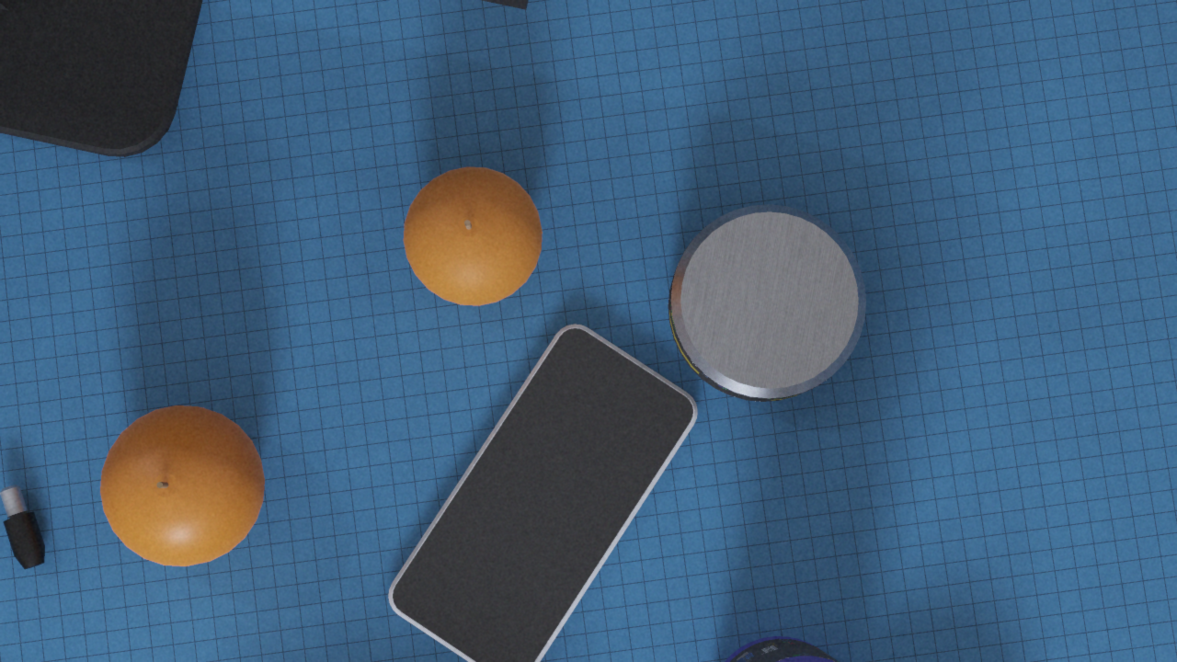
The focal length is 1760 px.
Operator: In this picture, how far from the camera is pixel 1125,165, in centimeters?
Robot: approximately 80.5 cm
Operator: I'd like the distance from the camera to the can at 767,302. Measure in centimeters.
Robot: approximately 76.4 cm
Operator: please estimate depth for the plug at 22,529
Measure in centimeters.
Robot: approximately 77.6 cm
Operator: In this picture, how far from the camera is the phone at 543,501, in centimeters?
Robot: approximately 78.2 cm
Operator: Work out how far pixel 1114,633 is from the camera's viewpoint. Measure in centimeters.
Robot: approximately 78.5 cm
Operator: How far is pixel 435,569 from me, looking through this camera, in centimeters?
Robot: approximately 77.9 cm
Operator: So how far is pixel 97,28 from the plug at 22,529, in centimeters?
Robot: approximately 22.7 cm
